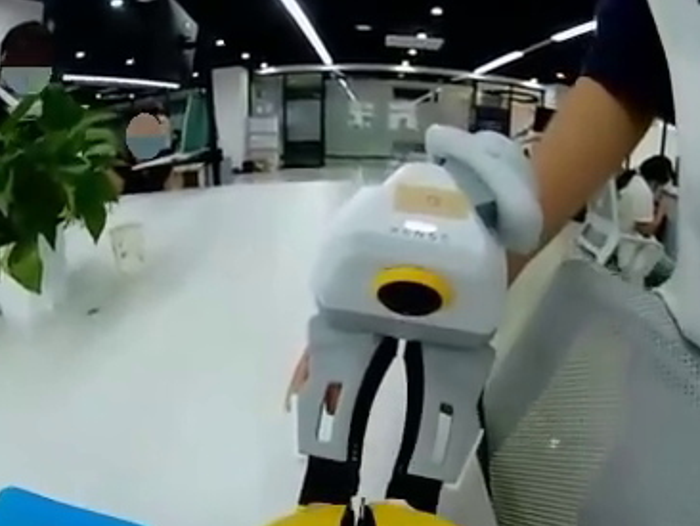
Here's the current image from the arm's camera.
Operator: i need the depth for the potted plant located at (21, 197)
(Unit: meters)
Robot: About 0.390 meters from the camera.
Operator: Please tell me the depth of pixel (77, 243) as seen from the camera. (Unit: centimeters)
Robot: The camera is 89.3 centimeters from pixel (77, 243).
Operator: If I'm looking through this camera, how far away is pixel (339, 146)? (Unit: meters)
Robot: It's 5.817 meters away.
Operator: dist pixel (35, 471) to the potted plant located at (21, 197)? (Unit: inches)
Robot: Somewhere around 13.6 inches.
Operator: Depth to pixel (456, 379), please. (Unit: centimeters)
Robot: 16.4 centimeters.
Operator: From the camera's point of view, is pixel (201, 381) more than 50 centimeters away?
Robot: no
